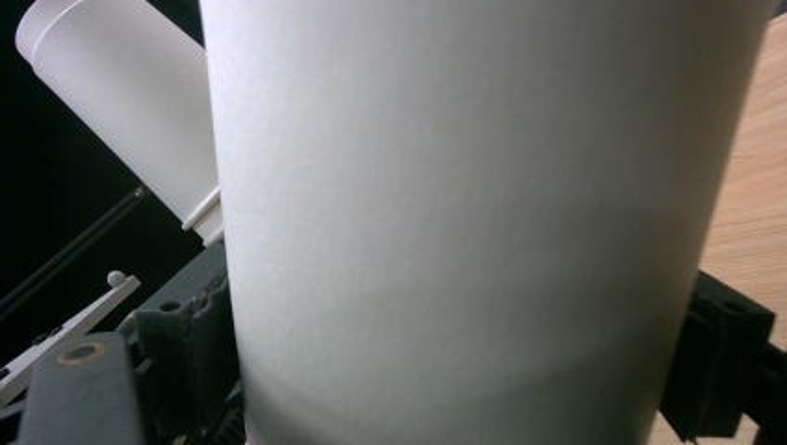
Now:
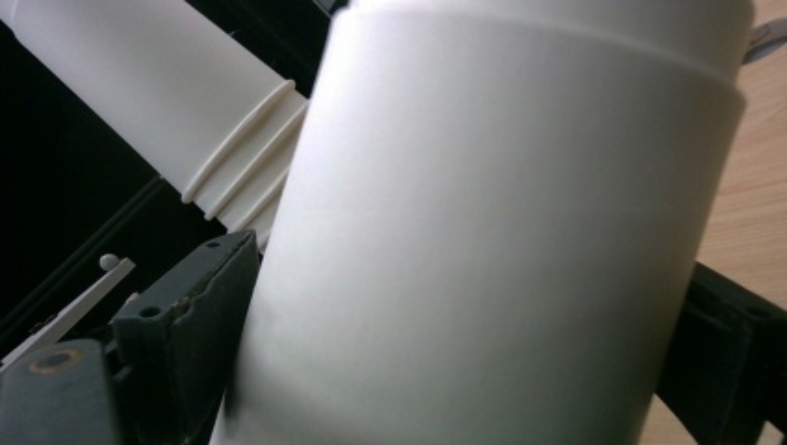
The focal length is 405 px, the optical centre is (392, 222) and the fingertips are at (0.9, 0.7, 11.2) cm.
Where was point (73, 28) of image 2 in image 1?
[90, 63]
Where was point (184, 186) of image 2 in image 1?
[186, 214]
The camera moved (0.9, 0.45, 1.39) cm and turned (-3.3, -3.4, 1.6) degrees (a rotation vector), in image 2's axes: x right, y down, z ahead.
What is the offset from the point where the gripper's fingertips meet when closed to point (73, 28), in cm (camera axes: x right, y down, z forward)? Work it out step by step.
Match in image 1: (90, 63)
Lens distortion: small
Corrected for the turn = (90, 63) rotated by (3.3, 3.4, -1.6) degrees = (115, 51)
Parallax in x = 115 - 73 = 42 px
Pixels from centre = 115 - 392 = -277 px
Depth = (focal length * move right - pixels from centre * move ahead) / parallax = (405 * 0.9 - (-277) * 1.39) / 42 = (364.5 - (-385.03)) / 42 = 749.53 / 42 = 17.8 cm
Right of the camera: about -14.2 cm
Down from the camera: about -8.6 cm
Offset = (right, down, depth) - fingertips = (-14.2, -8.6, 17.8) - (0.9, 0.7, 11.2) = (-15.1, -9.3, 6.6) cm
If I closed now, would that point be between the fingertips? no
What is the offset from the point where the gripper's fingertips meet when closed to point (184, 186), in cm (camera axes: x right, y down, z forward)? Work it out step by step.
Match in image 1: (186, 214)
Lens distortion: small
Corrected for the turn = (186, 214) rotated by (3.3, 3.4, -1.6) degrees = (215, 196)
Parallax in x = 215 - 184 = 31 px
Pixels from centre = 215 - 392 = -177 px
Depth = (focal length * move right - pixels from centre * move ahead) / parallax = (405 * 0.9 - (-177) * 1.39) / 31 = (364.5 - (-246.03)) / 31 = 610.53 / 31 = 19.7 cm
Right of the camera = (x - centre x) * depth / focal length = (184 - 392) * 19.7 / 405 = -10.1 cm
Down from the camera = (y - centre y) * depth / focal length = (186 - 222) * 19.7 / 405 = -1.8 cm
Offset = (right, down, depth) - fingertips = (-10.1, -1.8, 19.7) - (0.9, 0.7, 11.2) = (-11.0, -2.5, 8.5) cm
If I closed now, would that point be between the fingertips? no
